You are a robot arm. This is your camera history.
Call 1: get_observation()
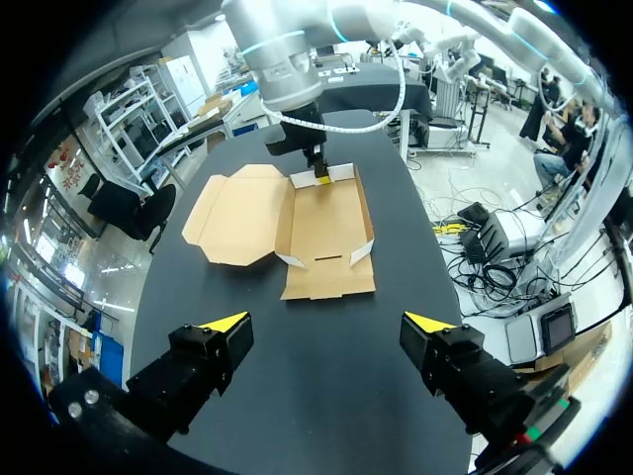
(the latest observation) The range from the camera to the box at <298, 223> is 0.40 m.
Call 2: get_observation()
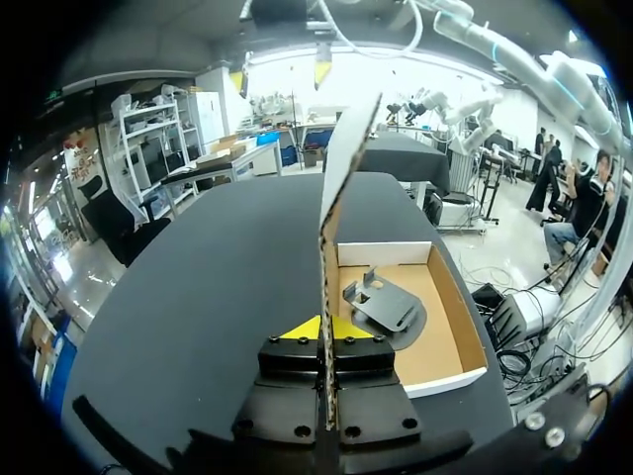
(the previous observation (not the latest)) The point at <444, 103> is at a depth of 1.34 m.
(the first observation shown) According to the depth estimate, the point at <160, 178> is 2.20 m from the camera.
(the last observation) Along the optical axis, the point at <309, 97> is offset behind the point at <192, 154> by 0.83 m.
